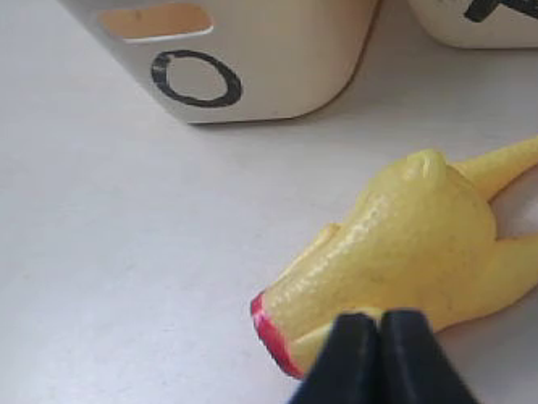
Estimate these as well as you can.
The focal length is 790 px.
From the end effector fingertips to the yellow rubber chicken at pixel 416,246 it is 247 mm.
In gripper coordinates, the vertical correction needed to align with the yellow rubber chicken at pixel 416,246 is 95 mm down.
